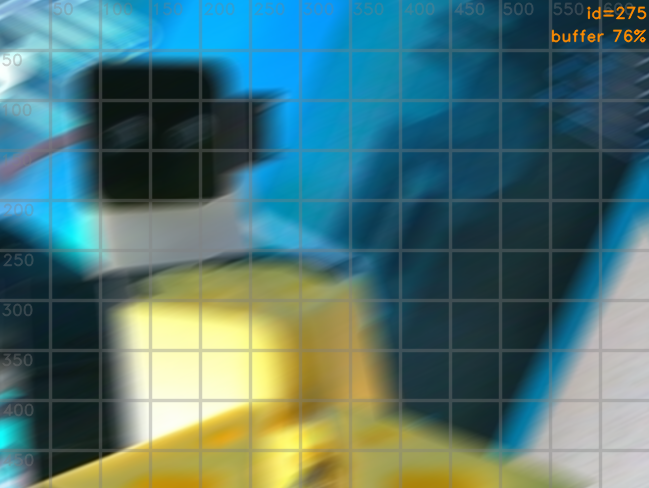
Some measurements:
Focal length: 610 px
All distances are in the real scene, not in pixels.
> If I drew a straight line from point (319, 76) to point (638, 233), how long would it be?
~41.0 cm
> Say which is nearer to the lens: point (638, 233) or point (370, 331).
Point (370, 331)
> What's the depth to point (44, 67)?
~73.3 cm
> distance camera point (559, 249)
~78.1 cm
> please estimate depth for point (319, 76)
~75.4 cm
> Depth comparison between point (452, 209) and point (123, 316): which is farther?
Point (452, 209)
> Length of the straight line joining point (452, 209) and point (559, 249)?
~14.4 cm
